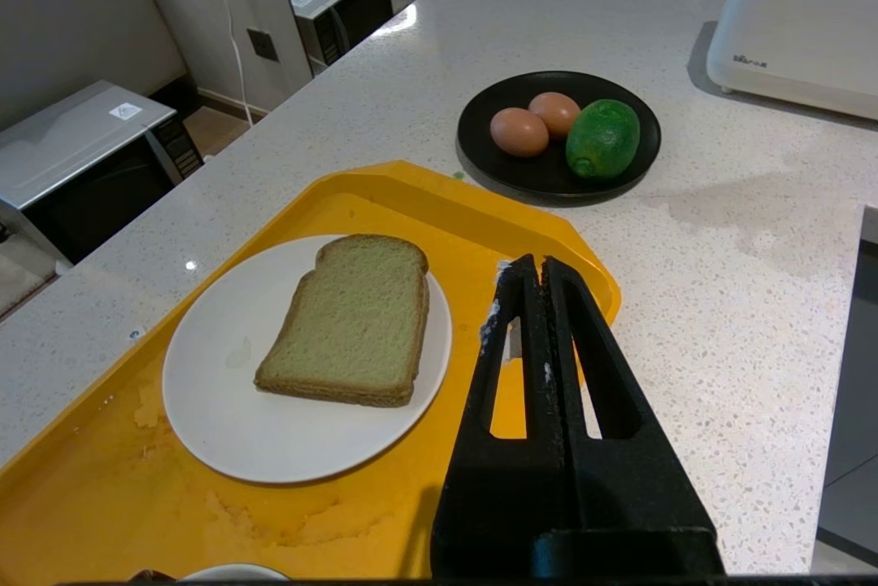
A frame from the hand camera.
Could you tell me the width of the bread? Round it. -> 0.10 meters
